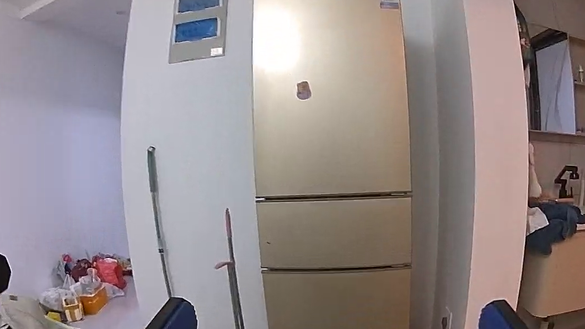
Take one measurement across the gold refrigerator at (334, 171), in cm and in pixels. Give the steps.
Real size ≈ 51.4 cm
Endpoints: (255, 175), (410, 169)
Apparent size = sqrt((410 - 255)^2 + (175 - 169)^2) = 155 px
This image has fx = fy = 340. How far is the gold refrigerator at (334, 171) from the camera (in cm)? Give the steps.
Distance from the camera = focal length * real size / apparent size = 340 * 51.4 / 155 = 112.7 cm
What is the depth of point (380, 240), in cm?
113.0
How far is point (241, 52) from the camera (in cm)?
155.3
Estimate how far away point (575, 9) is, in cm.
144.2
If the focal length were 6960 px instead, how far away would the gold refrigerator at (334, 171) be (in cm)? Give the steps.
Distance from the camera = focal length * real size / apparent size = 6960 * 51.4 / 155 = 2308.0 cm
